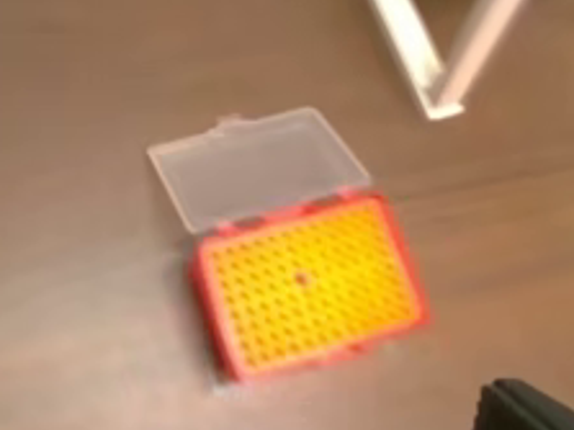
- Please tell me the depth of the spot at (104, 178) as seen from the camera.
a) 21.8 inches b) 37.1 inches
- a) 21.8 inches
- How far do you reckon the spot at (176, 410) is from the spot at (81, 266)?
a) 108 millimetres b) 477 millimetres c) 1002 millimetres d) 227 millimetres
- a) 108 millimetres
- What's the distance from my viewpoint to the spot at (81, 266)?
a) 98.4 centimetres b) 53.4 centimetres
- b) 53.4 centimetres
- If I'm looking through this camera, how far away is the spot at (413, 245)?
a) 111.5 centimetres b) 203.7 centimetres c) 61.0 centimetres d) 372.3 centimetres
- c) 61.0 centimetres
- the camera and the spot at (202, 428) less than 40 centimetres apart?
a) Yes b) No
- b) No
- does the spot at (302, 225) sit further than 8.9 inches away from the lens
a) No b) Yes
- b) Yes
